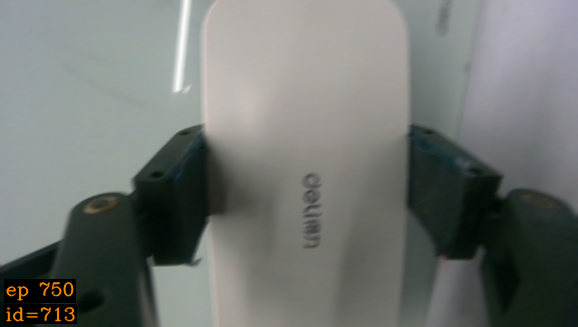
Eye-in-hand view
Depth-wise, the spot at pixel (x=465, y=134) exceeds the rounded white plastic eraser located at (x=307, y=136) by 30mm.
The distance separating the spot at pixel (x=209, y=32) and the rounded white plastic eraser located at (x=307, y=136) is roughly 42mm.
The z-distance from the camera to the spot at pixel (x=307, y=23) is 85mm.
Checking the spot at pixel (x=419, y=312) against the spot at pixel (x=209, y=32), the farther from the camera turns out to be the spot at pixel (x=419, y=312).
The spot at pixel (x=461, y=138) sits 120mm from the camera.
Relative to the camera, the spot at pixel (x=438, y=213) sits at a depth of 75mm.
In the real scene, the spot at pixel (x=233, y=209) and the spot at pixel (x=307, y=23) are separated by 59mm, point to point.
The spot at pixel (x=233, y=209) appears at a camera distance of 91mm.
